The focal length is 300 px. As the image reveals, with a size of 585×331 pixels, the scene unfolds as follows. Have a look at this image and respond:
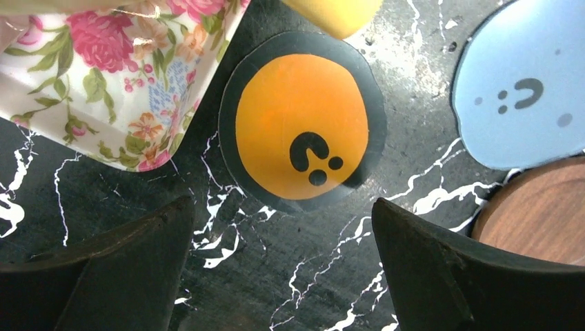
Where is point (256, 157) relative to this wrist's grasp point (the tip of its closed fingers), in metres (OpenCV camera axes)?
(-0.013, -0.023, 0.004)

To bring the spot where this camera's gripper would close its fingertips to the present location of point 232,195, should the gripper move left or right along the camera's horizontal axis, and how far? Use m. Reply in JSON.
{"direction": "left", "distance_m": 0.028}

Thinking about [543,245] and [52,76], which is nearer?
[52,76]

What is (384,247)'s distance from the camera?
5.19 inches

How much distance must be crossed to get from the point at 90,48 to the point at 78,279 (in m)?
0.104

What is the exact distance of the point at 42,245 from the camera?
0.178 meters

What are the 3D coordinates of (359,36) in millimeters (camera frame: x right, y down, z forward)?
(31, -58, 129)

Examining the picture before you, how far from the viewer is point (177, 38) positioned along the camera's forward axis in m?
0.126

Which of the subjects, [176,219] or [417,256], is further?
[176,219]

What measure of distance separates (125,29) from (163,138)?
0.158 feet

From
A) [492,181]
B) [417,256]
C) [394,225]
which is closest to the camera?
[417,256]

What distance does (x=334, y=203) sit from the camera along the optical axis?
0.550 ft

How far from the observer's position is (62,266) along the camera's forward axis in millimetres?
64

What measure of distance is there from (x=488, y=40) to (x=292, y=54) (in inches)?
3.42

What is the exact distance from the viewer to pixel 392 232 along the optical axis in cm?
12.1

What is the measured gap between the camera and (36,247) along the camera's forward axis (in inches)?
7.02

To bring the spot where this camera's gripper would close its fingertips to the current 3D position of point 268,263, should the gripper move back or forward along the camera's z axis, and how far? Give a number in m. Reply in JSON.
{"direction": "forward", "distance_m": 0.037}

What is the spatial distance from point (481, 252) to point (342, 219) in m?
0.096

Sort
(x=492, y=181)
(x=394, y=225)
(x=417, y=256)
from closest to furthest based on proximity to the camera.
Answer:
1. (x=417, y=256)
2. (x=394, y=225)
3. (x=492, y=181)

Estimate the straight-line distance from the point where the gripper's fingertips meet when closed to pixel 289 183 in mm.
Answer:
16

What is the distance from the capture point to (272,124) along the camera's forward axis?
5.76 inches

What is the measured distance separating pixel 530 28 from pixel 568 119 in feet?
0.177

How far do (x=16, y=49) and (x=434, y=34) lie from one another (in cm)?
18.1

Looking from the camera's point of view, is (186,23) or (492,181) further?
(492,181)

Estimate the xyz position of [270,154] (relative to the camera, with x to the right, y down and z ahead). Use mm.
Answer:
(-8, -7, 154)

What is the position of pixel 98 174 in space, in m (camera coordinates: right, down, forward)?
(-0.100, 0.003, 0.157)

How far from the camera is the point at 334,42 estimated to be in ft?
0.427
